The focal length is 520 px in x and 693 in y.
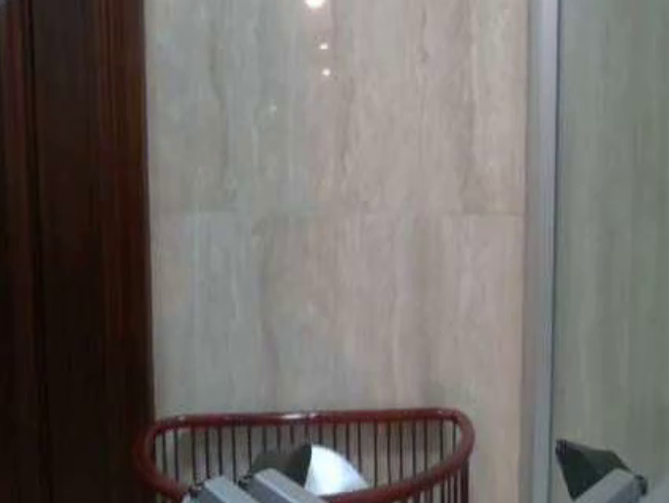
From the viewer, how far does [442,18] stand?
0.680 meters

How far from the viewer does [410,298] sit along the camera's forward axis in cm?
68.7

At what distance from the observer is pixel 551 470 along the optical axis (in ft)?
2.070

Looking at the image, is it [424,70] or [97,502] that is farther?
[97,502]

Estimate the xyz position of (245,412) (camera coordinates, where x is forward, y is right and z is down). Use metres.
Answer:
(0.699, -0.115, 0.160)

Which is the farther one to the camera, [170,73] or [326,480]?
[170,73]

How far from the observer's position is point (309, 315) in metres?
0.693

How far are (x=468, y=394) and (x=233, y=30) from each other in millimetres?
474

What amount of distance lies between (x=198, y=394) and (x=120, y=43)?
34.1cm

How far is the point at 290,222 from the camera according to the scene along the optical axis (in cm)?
69.2

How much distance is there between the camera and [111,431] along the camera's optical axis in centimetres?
69.4

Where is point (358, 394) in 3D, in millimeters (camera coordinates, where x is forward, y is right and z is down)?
(693, 33, 145)

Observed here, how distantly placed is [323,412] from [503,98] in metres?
0.398

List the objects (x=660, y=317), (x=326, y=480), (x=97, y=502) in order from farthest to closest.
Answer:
(x=97, y=502) > (x=326, y=480) > (x=660, y=317)

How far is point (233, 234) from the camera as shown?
695 millimetres

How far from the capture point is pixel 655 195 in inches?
17.70

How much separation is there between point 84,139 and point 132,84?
16.5cm

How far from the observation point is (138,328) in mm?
684

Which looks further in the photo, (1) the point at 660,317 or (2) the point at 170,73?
(2) the point at 170,73

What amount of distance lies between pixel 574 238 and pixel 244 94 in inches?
17.43

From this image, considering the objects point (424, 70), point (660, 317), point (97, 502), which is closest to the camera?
point (660, 317)

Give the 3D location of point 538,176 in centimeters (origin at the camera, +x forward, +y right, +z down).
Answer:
(64.5, 26.6, -7.4)

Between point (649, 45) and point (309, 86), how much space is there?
401 millimetres
